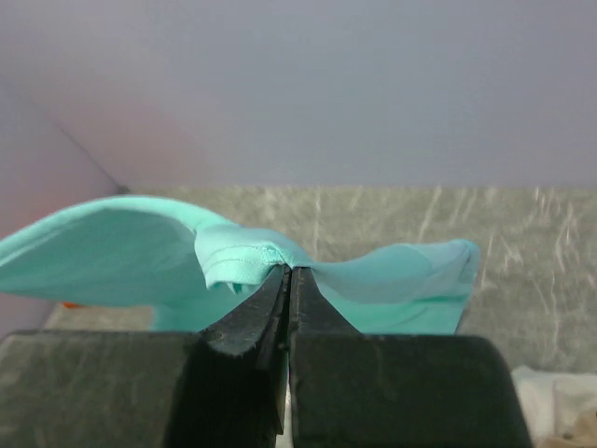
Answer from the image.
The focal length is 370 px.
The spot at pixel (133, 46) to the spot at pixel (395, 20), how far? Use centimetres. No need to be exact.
42

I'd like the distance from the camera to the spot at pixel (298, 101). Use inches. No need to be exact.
24

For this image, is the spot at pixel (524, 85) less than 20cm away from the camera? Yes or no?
no

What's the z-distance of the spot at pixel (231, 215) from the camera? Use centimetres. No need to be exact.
81

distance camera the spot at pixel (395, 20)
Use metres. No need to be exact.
0.46

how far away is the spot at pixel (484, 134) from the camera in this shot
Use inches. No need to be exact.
23

